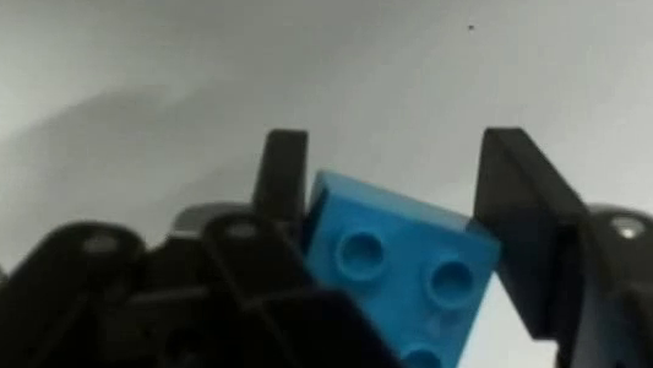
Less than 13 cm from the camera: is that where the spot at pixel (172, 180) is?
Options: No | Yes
No
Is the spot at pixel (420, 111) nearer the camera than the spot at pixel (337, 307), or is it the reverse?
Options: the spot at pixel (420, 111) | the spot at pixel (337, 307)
the spot at pixel (337, 307)
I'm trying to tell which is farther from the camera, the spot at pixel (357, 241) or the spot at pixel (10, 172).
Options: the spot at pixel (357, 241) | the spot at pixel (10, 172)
the spot at pixel (10, 172)
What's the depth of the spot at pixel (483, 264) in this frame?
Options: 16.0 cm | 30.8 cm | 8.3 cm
16.0 cm
